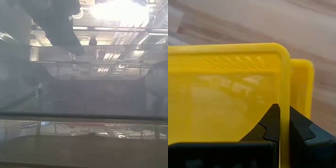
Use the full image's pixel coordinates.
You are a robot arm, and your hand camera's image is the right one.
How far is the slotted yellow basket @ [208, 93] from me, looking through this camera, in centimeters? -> 17.0 cm
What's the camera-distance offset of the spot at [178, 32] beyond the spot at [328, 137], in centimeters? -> 19.7 cm
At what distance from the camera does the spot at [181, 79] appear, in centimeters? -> 17.6 cm
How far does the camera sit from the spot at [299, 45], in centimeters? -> 18.9 cm
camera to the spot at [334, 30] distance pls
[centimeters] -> 17.6 cm
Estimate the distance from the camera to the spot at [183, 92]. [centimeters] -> 17.6 cm
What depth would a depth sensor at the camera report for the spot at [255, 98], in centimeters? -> 15.9 cm
